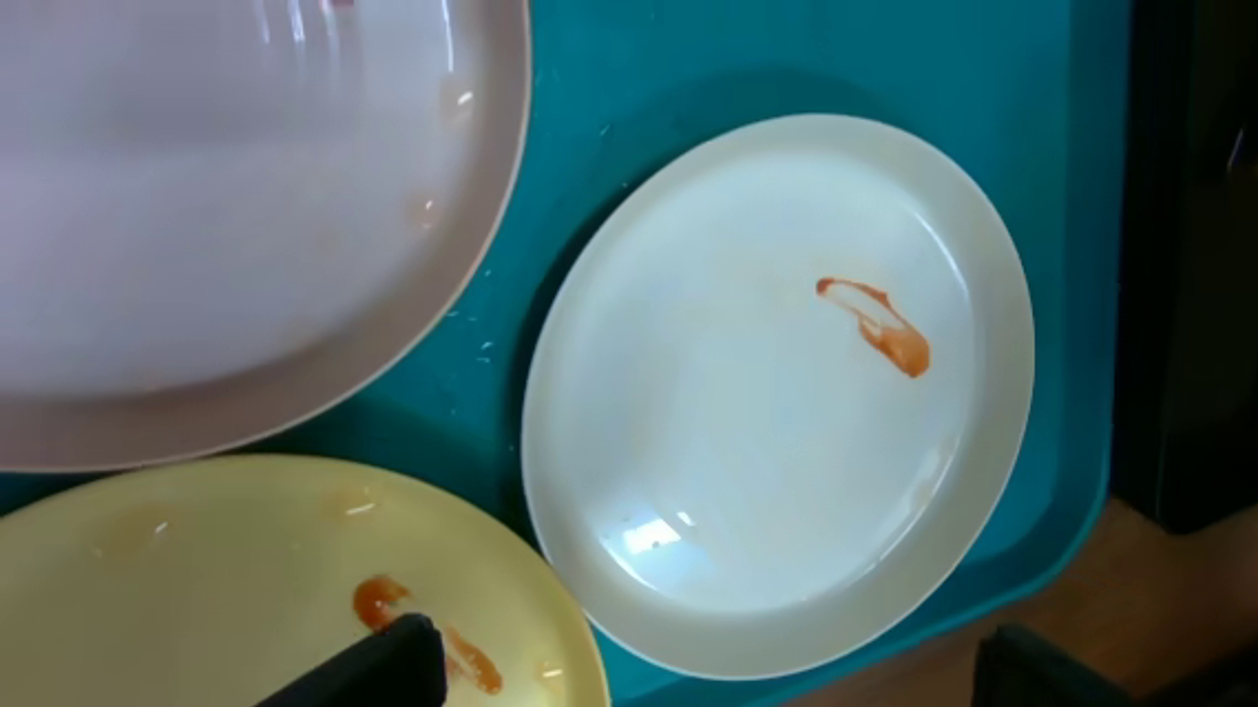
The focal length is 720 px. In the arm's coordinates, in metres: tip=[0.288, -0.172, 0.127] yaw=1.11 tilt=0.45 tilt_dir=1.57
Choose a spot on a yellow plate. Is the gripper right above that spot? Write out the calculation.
Yellow plate: pixel (222, 619)
Going straight down, the gripper lands at: (535, 413)
Error right in the picture ≈ -0.086 m
Error up in the picture ≈ -0.050 m
Picture right, in the arm's axes = (cos(yaw), sin(yaw)) = (cos(1.11), sin(1.11)) = (0.445, 0.896)
Picture up, in the arm's axes = (-sin(yaw), cos(yaw)) = (-0.896, 0.445)
Move = error right * picture right + error up * picture up = -0.086 * (0.445, 0.896) + (-0.050) * (-0.896, 0.445) = (0.007, -0.099) m
Target = tip + move = (0.288, -0.172) + (0.007, -0.099) = (0.295, -0.271) m
Length of the move = sqrt(0.007^2 + (-0.099)^2) = 0.099 m
Lined up (within 0.02 m)? 0.099 >= 0.02, so no
